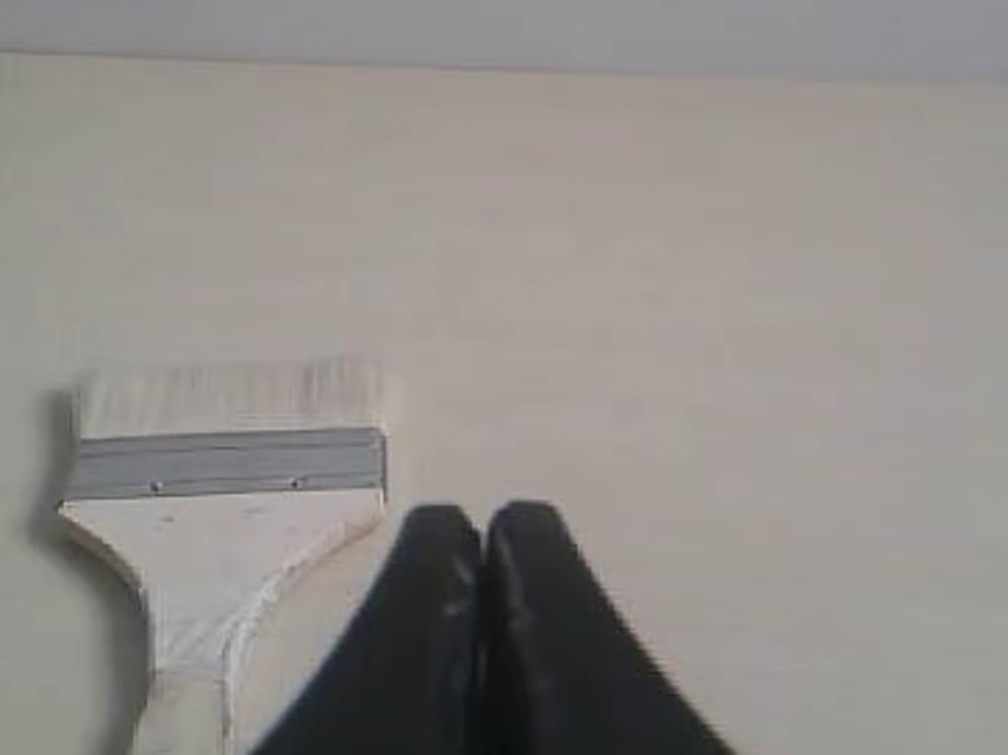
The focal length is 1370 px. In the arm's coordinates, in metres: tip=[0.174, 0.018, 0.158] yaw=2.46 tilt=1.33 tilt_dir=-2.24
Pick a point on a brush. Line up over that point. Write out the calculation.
Brush: pixel (226, 512)
Spot straight below the gripper: below the picture
Offset right in the picture ≈ -0.079 m
Offset up in the picture ≈ 0.207 m
Picture right, in the arm's axes = (cos(yaw), sin(yaw)) = (cos(2.46), sin(2.46)) = (-0.777, 0.630)
Picture up, in the arm's axes = (-sin(yaw), cos(yaw)) = (-0.630, -0.777)
Move = offset right · picture right + offset up · picture up = -0.079 · (-0.777, 0.630) + 0.207 · (-0.630, -0.777) = (-0.069, -0.211) m
Target = tip + move = (0.174, 0.018) + (-0.069, -0.211) = (0.105, -0.193) m
Distance to move = √((-0.069)² + (-0.211)²) = 0.222 m
Already lined up (within 0.02 m)? 0.222 ≥ 0.02, so no
